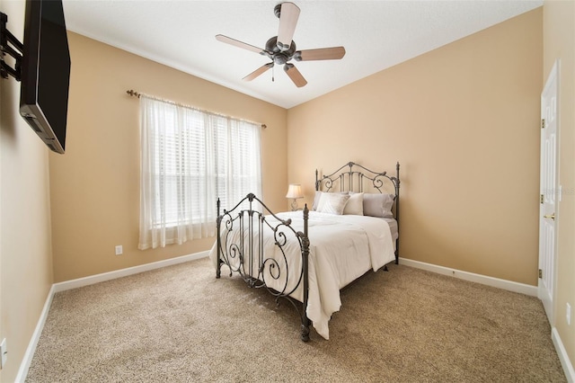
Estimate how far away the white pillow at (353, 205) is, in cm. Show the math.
Endpoints: (353, 192), (353, 215)
Actual span: about 33.1 cm
Span in the image = 215 - 192 = 23 px
Focal length: about 220 px
Depth = focal length * actual span / span in the image = 220 * 33.1 / 23 = 316.6 cm
